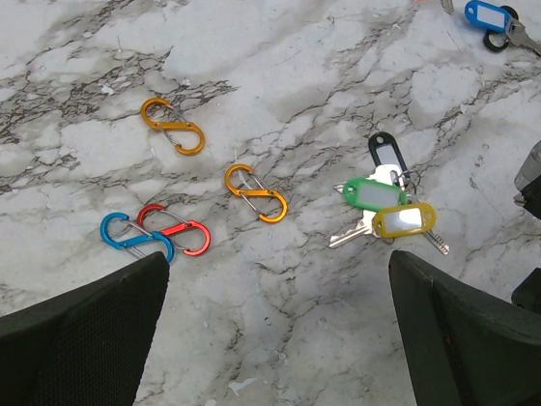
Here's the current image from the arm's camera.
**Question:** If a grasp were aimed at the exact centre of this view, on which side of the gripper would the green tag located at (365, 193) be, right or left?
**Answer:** Right

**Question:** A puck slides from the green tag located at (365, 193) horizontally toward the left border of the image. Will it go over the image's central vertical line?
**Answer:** Yes

